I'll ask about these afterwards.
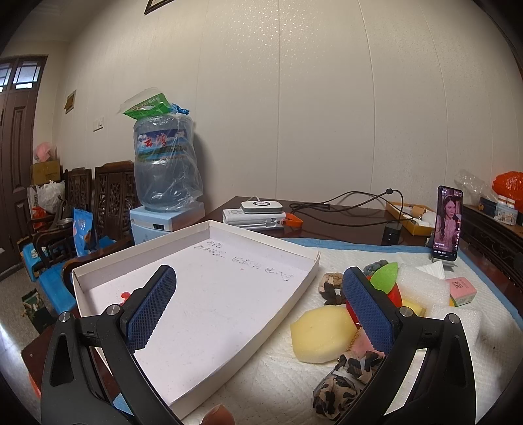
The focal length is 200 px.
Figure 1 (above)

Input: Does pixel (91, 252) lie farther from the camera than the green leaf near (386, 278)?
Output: Yes.
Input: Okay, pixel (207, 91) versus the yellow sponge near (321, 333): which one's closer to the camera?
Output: The yellow sponge near (321, 333).
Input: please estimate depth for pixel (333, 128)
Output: ~69.9 centimetres.
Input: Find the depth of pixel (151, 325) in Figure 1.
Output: ~7.2 centimetres.
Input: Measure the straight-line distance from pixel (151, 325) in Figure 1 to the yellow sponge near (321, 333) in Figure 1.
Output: ~14.5 centimetres.
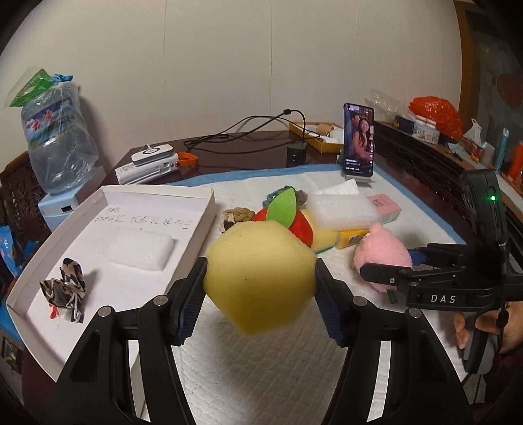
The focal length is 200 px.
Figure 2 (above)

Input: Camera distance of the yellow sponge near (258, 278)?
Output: ~9.8 centimetres.
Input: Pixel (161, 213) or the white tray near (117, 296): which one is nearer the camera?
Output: The white tray near (117, 296).
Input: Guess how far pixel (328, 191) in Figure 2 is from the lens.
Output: ~27.6 centimetres.
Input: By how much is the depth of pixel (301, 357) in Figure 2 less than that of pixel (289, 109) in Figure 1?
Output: 58.5 centimetres.
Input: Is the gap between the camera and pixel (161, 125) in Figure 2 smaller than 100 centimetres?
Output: Yes.
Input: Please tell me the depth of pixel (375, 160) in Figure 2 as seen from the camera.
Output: ~51.5 centimetres.
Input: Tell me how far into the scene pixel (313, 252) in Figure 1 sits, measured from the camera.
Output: ~30.4 centimetres.
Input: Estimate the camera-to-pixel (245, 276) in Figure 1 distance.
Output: ~30.0 centimetres.
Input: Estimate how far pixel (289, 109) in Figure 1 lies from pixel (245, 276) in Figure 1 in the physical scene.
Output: ~67.9 centimetres.
